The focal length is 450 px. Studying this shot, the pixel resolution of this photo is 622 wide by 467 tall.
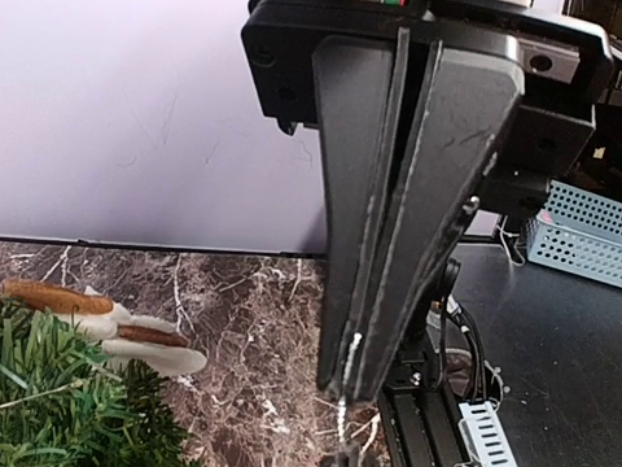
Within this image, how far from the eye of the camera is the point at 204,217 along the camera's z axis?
2.197 ft

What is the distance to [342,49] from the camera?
3.75 inches

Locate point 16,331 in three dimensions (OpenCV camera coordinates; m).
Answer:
(-0.116, 0.038, 0.146)

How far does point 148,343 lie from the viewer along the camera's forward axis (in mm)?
212

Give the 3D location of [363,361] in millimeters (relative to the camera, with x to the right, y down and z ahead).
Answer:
(11, 26, 88)

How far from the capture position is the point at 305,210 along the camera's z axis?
0.676 m

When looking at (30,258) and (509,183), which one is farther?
(30,258)

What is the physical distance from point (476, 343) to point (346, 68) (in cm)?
47.8

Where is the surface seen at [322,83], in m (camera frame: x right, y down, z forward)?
(0.002, -0.033, 0.095)

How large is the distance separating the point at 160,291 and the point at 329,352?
1.611ft

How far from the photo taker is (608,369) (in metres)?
0.479

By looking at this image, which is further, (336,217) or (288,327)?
(288,327)

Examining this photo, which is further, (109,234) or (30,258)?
(109,234)

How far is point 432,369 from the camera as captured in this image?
0.463 m

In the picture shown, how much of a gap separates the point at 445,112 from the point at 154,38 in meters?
0.543

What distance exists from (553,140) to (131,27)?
22.00 inches

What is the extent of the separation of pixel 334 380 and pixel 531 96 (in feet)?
0.288

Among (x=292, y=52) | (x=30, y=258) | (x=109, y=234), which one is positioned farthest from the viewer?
(x=109, y=234)

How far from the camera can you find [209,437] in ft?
1.230

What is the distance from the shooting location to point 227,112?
58.5 cm

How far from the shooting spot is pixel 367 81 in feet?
0.304

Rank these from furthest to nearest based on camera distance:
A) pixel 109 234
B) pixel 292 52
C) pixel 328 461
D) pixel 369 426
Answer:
pixel 109 234 > pixel 369 426 > pixel 292 52 > pixel 328 461

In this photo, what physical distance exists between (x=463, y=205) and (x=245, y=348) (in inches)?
16.55
